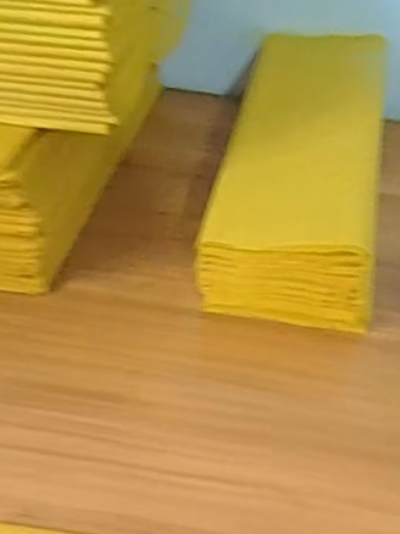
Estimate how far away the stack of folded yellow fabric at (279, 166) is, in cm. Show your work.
Edge pixels: (299, 34), (281, 321)
Physical size ≈ 25.7 cm
Apparent size = √((299 − 281)² + (321 − 34)²) = 288 px
Focal length ≈ 720 px
Distance from the camera = focal length × physical size ÷ apparent size = 720 × 25.7 ÷ 288 = 64.2 cm
